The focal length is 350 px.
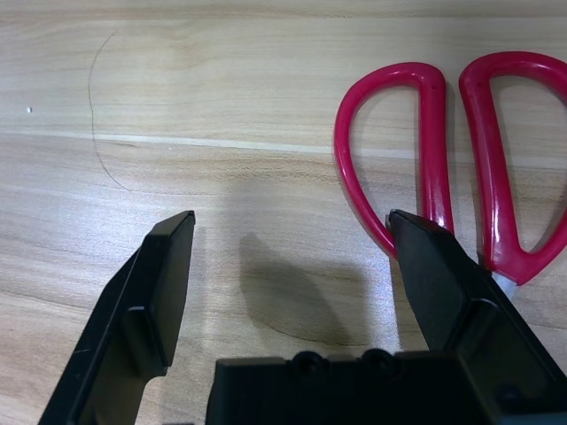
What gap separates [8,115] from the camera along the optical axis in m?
0.21

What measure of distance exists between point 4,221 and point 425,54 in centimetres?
23.5

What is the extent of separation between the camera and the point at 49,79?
0.681 feet

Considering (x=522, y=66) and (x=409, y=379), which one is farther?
(x=522, y=66)

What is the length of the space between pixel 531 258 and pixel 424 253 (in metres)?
0.05

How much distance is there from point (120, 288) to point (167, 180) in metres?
0.10

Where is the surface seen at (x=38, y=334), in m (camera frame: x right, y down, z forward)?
(-0.122, 0.060, 0.172)

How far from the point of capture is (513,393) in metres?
0.07

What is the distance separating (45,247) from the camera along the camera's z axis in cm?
18.3

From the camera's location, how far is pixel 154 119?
0.605 ft

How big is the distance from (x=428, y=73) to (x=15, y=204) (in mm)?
222

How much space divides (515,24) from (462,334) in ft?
0.46

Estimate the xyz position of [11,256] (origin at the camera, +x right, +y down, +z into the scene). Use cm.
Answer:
(-14.6, 2.3, 18.6)

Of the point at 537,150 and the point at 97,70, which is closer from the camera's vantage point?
the point at 537,150

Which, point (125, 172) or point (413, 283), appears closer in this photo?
point (413, 283)

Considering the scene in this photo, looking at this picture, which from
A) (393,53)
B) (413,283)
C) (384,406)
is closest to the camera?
(384,406)

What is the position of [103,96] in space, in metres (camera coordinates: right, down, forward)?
(-0.101, -0.067, 0.196)

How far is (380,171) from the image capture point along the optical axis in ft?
0.50

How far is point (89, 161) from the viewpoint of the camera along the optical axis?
0.19m

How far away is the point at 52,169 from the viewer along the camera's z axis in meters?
0.19

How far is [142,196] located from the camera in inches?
6.93

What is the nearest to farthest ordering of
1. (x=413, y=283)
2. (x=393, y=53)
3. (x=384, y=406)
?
(x=384, y=406), (x=413, y=283), (x=393, y=53)

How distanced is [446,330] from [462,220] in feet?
0.21
